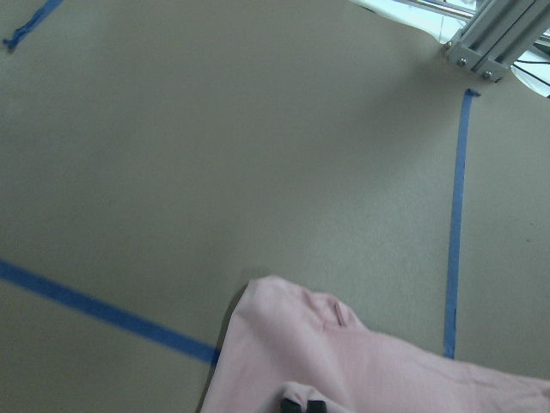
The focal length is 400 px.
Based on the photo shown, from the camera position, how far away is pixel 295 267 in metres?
0.278

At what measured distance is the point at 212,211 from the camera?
0.285 metres

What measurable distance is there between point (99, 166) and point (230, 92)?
0.427 feet

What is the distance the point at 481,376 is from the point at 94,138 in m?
0.320

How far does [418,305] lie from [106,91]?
0.289m

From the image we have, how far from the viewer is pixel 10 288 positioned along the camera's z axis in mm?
230

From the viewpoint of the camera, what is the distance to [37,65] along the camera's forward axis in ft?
1.030

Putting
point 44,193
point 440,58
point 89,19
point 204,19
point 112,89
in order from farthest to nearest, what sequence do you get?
point 440,58 > point 204,19 > point 89,19 > point 112,89 > point 44,193

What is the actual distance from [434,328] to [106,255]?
227 mm

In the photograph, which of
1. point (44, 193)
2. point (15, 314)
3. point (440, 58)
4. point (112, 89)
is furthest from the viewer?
point (440, 58)

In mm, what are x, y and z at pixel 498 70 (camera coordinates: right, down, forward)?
(223, -139, 398)

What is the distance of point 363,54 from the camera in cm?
42.1

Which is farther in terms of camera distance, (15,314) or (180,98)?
(180,98)

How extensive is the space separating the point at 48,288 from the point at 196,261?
0.087 m

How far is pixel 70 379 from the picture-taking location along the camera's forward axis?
8.44 inches

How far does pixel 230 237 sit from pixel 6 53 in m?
0.233

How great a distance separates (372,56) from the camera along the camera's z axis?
42.3 centimetres

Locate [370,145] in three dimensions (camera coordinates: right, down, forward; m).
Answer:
(0.085, -0.057, 0.358)

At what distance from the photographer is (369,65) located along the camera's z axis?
16.31 inches

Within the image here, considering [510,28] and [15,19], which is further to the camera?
[510,28]

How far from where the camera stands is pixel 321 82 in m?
0.385

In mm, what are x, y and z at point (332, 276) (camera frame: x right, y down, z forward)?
(40, 48, 281)

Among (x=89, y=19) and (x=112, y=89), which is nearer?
(x=112, y=89)
